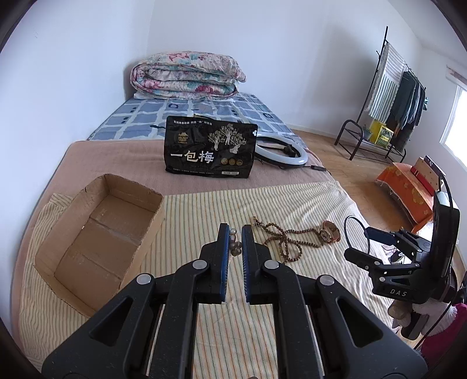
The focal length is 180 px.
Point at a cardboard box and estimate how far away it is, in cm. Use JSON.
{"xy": [93, 252], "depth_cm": 24.0}
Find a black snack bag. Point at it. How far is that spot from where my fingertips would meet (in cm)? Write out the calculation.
Where the fingertips would meet: pixel (233, 230), depth ≈ 13.1 cm
Black snack bag: pixel (203, 146), depth ≈ 45.2 cm
Forward = object depth - fingertip depth = 45.2 - 13.1 = 32.1 cm
Right of the fingertips ≈ -7.8 cm
Down from the fingertips ≈ -13.0 cm
Distance = sqrt(forward^2 + right^2 + down^2) = sqrt(32.1^2 + (-7.8)^2 + (-13.0)^2) = 35.5 cm
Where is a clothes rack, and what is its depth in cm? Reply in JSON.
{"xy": [352, 132], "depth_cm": 173.9}
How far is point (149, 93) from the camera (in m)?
0.95
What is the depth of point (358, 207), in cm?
106.6
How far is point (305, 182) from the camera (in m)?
0.56
